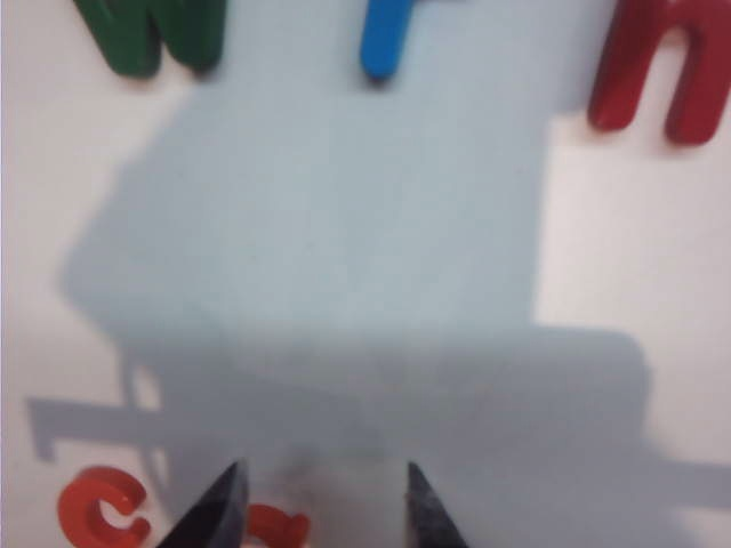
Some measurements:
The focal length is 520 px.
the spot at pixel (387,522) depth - 4.9 inches
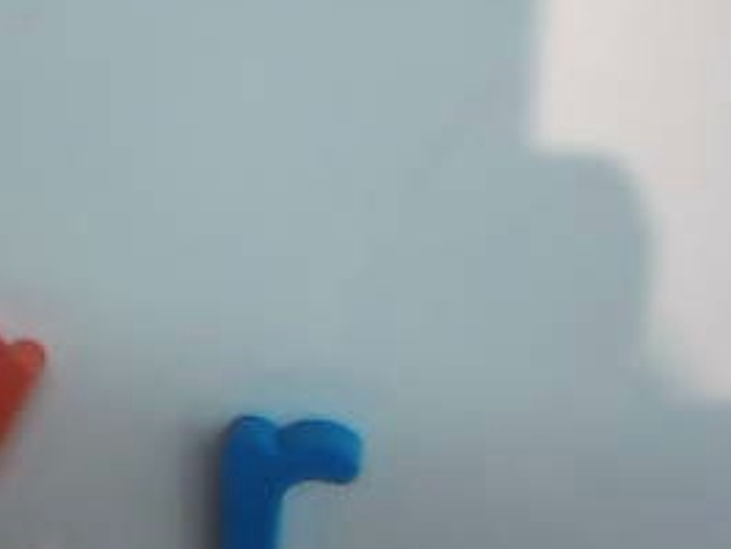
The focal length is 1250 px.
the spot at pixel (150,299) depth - 5.8 inches
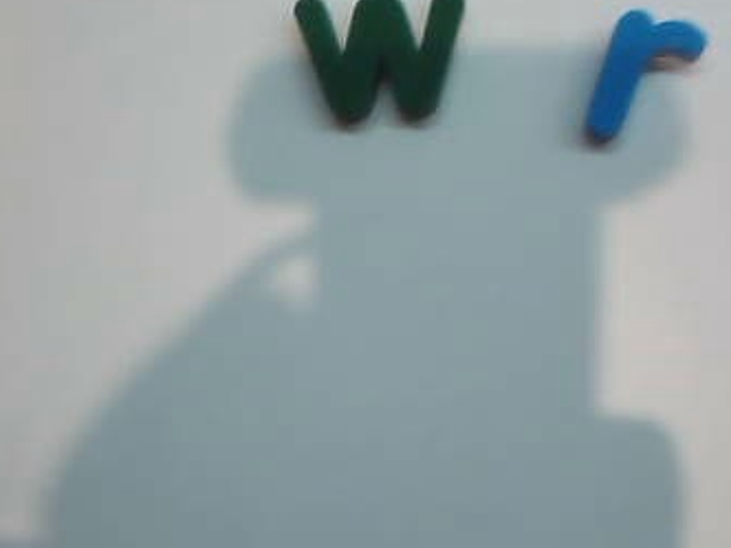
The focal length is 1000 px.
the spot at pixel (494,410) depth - 7.5 inches
